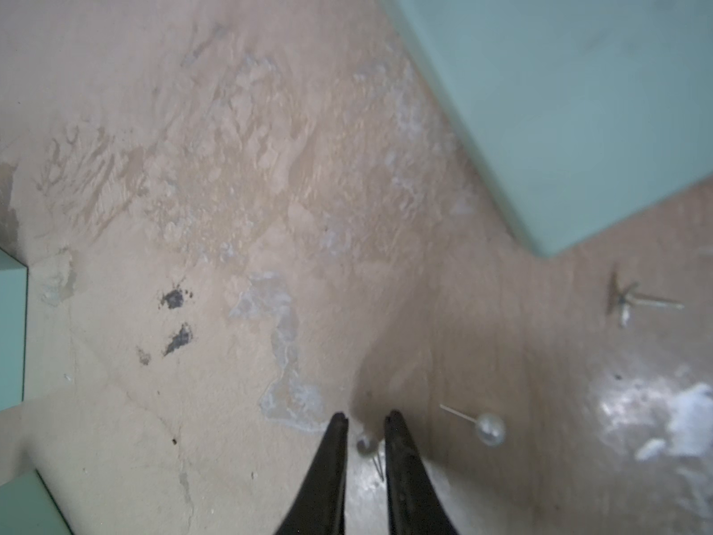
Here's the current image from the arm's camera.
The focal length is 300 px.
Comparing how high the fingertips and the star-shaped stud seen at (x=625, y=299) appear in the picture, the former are lower.
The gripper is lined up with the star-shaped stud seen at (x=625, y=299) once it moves 6 centimetres right and 5 centimetres up.
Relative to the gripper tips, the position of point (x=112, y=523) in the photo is lower.
